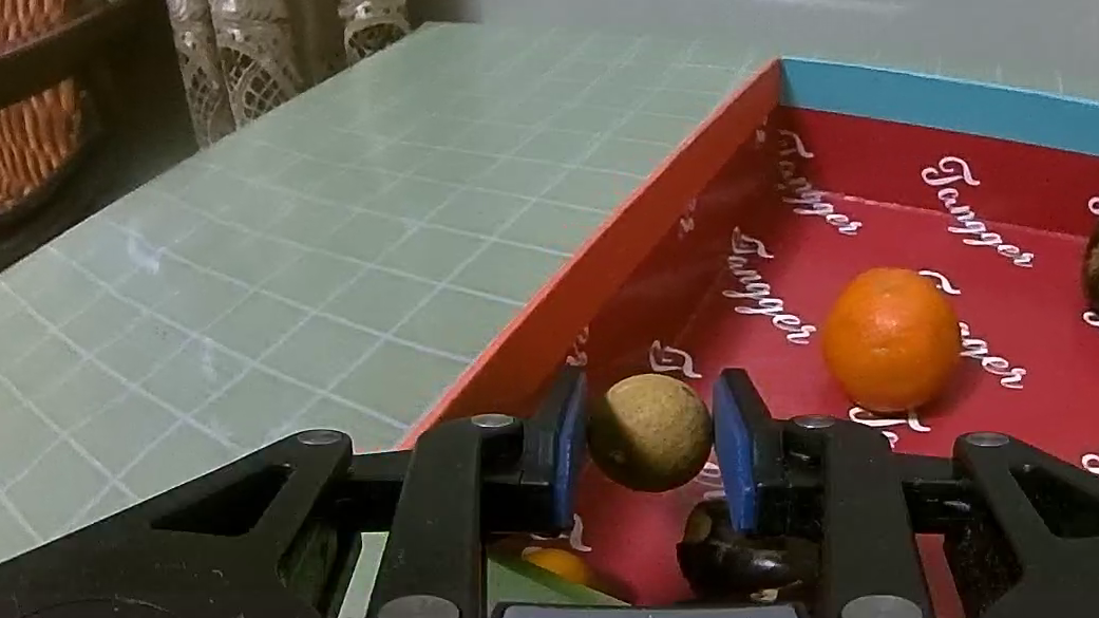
Horizontal centring check: should the orange seen at column 889, row 333 move left or right, with the camera held still?
left
If the orange seen at column 889, row 333 were pushed to the small tan round fruit seen at column 648, row 428, would it move closer to the viewer or farther from the viewer?
closer
Looking at the gripper camera image, is the orange seen at column 889, row 333 wider than 21 mm? (Y/N)
Y.
To end up at the small tan round fruit seen at column 648, row 428, should the orange seen at column 889, row 333 be nudged left or right?
left
